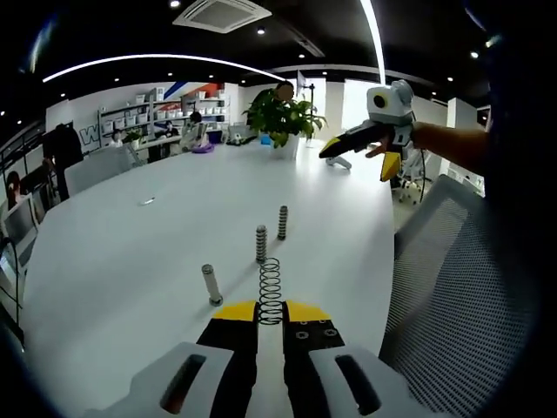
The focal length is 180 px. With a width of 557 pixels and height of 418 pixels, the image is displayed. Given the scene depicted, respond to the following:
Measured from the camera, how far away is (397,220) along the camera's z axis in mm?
2104

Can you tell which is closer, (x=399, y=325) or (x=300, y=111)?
(x=399, y=325)

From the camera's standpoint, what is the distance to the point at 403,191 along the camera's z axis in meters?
3.127

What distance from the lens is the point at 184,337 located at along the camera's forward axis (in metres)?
0.151

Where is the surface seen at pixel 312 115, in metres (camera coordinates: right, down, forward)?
(0.188, -0.498, 0.792)

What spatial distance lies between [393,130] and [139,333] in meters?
0.462

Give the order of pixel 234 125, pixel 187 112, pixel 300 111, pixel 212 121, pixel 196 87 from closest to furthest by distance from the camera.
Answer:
1. pixel 300 111
2. pixel 234 125
3. pixel 187 112
4. pixel 196 87
5. pixel 212 121

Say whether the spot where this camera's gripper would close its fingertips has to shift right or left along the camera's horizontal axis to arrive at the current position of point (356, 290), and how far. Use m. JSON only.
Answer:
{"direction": "right", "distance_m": 0.109}

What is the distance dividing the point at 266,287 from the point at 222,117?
7.134 metres

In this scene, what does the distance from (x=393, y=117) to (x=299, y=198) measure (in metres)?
0.303

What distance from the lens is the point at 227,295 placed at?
21.1 centimetres

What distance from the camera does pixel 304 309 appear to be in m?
0.091

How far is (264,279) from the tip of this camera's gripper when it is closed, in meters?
0.124

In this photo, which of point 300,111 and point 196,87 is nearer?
point 300,111

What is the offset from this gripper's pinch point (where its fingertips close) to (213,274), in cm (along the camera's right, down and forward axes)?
(-6.6, 0.1, 6.1)

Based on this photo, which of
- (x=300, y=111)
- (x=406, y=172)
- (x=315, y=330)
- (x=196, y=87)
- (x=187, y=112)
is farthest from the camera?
(x=196, y=87)

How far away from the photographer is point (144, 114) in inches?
149.39

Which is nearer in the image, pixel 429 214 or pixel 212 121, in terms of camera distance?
pixel 429 214

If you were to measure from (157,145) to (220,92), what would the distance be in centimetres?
388.6

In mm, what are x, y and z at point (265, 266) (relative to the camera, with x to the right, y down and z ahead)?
(-13, 72, 258)

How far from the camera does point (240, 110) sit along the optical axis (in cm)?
641.9

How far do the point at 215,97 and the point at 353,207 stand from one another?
7.061 metres

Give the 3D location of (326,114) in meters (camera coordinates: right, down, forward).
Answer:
(1.598, -3.080, 4.768)

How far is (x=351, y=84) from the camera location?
409.6cm

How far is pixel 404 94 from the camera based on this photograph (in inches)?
7.49

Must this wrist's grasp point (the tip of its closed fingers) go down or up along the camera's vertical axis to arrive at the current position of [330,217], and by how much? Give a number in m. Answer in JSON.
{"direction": "up", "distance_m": 0.058}

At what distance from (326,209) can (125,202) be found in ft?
1.951
